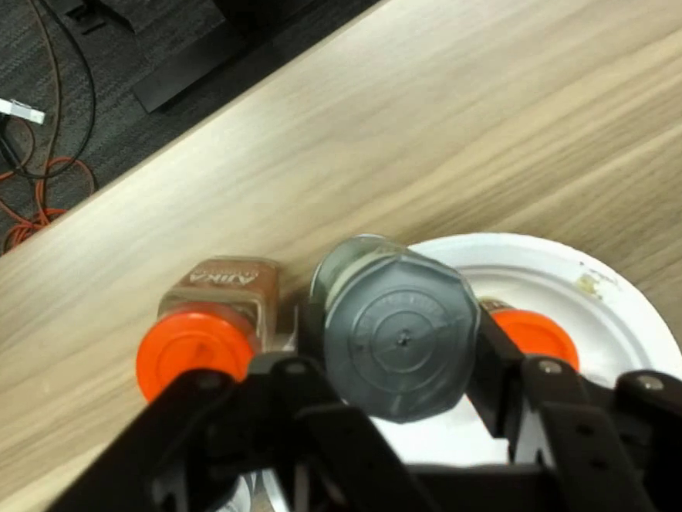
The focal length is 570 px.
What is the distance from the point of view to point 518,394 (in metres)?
0.13

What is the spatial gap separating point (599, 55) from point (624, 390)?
0.682 feet

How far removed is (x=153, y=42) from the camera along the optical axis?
50.29 inches

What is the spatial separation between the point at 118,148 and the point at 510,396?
1.34m

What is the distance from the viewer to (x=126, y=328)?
30.0cm

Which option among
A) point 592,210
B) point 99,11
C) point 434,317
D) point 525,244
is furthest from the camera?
point 99,11

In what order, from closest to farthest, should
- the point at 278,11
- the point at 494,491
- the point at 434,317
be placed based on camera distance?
1. the point at 494,491
2. the point at 434,317
3. the point at 278,11

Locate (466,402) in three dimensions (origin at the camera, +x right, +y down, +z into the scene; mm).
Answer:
(67, 79, 312)

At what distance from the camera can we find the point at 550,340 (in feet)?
0.82

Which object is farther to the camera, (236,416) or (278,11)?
(278,11)

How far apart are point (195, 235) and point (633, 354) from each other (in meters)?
0.23

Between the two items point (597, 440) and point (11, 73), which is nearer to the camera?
point (597, 440)

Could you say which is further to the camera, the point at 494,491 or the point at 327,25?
the point at 327,25

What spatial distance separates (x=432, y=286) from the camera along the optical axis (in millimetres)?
154

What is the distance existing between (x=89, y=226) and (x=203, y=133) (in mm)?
79

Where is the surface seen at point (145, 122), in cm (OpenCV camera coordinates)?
(-46.4, -31.7, 130.8)

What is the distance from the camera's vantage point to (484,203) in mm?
293

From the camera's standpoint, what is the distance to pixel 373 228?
11.59 inches

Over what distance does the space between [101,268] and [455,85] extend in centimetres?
20.4

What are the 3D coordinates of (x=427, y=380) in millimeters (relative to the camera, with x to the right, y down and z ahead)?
(23, 34, 157)

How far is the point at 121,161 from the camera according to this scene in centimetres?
132.4

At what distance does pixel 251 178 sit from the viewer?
0.29 m

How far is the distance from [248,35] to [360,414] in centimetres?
119.9
